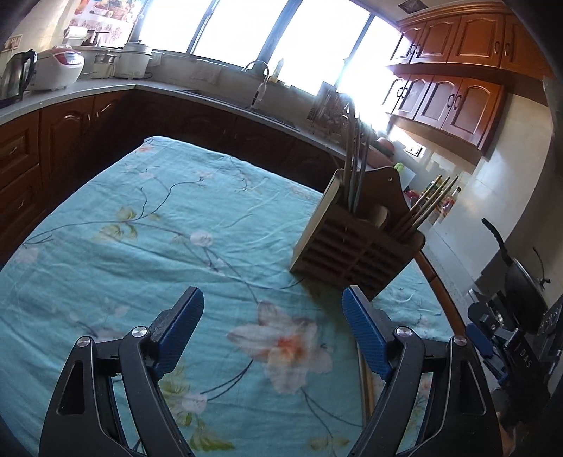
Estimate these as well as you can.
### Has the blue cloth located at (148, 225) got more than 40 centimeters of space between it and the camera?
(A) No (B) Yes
(A)

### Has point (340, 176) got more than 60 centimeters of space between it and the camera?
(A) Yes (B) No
(B)

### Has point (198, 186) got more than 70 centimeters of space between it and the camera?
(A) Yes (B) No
(B)

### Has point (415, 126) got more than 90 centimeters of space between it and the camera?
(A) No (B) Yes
(B)

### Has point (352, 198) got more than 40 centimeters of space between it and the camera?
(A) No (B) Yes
(A)

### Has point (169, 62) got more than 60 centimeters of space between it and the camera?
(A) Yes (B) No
(A)

